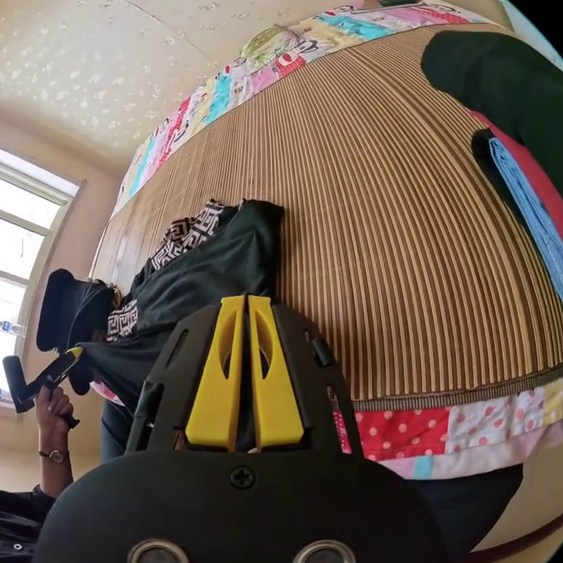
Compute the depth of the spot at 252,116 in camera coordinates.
Its depth is about 57.7 centimetres.
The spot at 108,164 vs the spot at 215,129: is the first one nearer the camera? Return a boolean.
false
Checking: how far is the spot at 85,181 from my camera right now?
About 140.9 centimetres from the camera.
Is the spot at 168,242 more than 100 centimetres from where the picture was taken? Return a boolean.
false
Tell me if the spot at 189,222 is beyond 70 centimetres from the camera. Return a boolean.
false
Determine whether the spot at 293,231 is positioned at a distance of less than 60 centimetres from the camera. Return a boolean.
true
